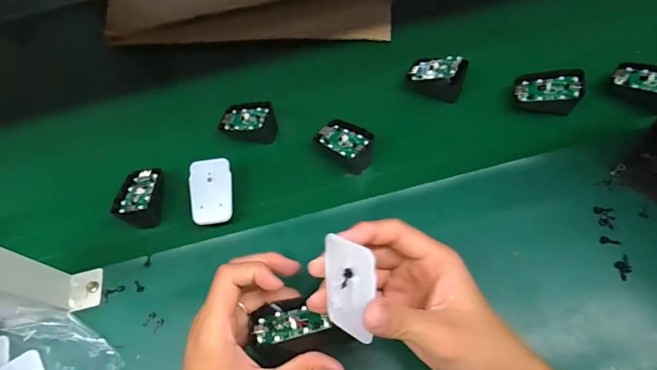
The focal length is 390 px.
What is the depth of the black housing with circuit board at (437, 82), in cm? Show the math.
Opposite edges: (405, 76), (465, 76)
Physical size ≈ 7.3 cm
Size in pixels = 465 - 405 = 60 px
Distance from the camera = focal length * physical size / size in pixels = 390 * 7.3 / 60 = 47.5 cm
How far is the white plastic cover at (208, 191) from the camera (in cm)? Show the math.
Opposite edges: (210, 159), (210, 225)
Physical size ≈ 7.1 cm
Size in pixels = 225 - 159 = 66 px
Distance from the camera = focal length * physical size / size in pixels = 390 * 7.1 / 66 = 42.0 cm
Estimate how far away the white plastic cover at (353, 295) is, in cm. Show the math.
Opposite edges: (349, 241), (349, 335)
Physical size ≈ 6.2 cm
Size in pixels = 335 - 241 = 94 px
Distance from the camera = focal length * physical size / size in pixels = 390 * 6.2 / 94 = 25.7 cm
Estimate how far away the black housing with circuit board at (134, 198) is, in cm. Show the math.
Opposite edges: (140, 169), (140, 229)
Physical size ≈ 6.6 cm
Size in pixels = 229 - 169 = 60 px
Distance from the camera = focal length * physical size / size in pixels = 390 * 6.6 / 60 = 42.9 cm
